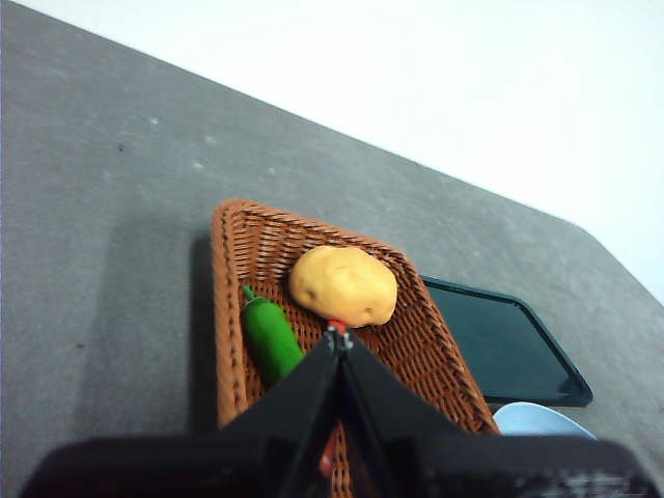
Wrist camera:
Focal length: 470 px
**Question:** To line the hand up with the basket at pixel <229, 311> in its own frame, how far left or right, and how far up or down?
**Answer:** 6.6 centimetres to the left, then 6.1 centimetres down

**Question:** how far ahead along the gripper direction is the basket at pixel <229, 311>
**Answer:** Roughly 13.5 centimetres

